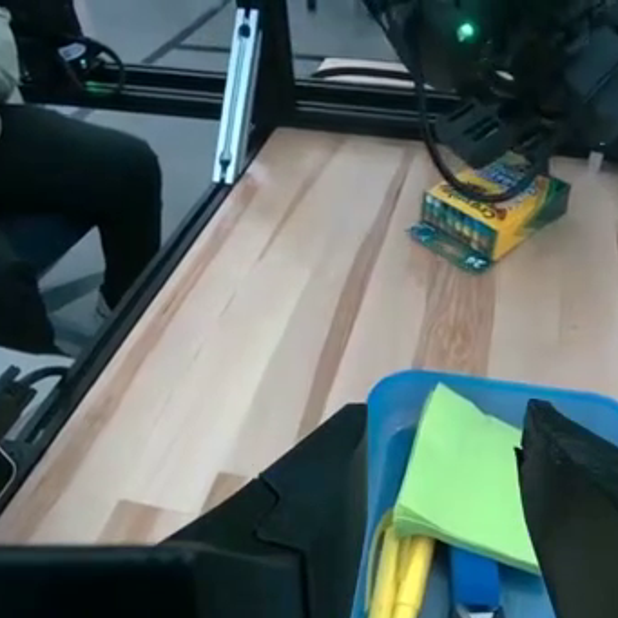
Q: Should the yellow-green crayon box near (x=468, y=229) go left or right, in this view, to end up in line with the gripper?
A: left
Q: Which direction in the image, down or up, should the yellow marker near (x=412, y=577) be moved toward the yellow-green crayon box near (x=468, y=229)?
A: up
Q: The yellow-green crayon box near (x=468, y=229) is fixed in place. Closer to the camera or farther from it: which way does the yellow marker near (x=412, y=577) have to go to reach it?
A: farther
